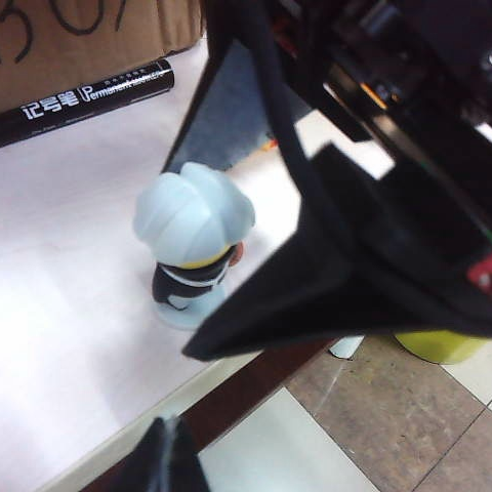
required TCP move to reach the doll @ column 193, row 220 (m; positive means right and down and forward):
+0.001, -0.016, +0.066
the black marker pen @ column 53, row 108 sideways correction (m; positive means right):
-0.083
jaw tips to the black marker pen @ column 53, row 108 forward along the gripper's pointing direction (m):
0.197
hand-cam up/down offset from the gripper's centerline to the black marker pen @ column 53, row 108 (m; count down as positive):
-0.021
